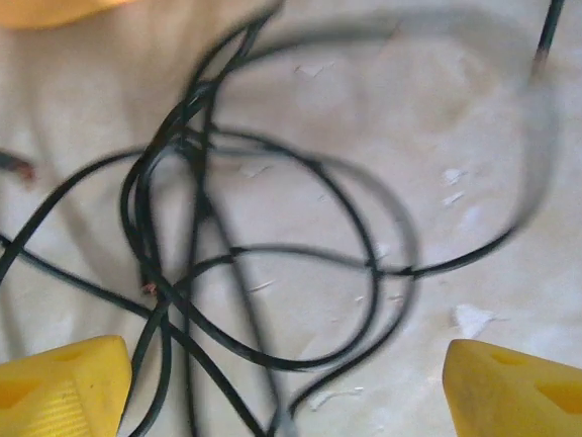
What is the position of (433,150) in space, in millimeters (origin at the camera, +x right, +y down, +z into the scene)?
(59, -28, 164)

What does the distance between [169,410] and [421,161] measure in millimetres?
128

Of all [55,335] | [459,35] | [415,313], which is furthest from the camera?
[459,35]

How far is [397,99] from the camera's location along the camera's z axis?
16.7 centimetres

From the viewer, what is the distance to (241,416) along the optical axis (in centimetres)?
12.1

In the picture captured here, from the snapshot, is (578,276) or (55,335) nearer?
(55,335)

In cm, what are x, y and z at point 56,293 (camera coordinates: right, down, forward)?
(-7.2, 2.3, 11.9)

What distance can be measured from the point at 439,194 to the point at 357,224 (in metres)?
0.038

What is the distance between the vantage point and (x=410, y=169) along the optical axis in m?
0.159

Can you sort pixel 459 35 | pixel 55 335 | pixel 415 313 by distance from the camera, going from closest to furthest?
pixel 55 335
pixel 415 313
pixel 459 35

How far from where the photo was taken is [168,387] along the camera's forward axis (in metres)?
0.119

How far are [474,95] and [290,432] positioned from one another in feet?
0.511

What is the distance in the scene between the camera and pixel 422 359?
138 millimetres

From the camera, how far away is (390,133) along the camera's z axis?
16.2 cm

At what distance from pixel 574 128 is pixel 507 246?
0.242ft

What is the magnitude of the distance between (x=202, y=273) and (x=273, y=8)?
116 mm

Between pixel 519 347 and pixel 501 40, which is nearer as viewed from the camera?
pixel 519 347

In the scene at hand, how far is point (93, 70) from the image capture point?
142mm

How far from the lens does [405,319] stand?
141mm

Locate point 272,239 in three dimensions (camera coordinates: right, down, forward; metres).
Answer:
(-0.007, 0.007, 0.139)

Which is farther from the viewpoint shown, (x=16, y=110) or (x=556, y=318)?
(x=556, y=318)

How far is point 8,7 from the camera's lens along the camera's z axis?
0.428 ft

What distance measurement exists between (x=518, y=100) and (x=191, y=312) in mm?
169
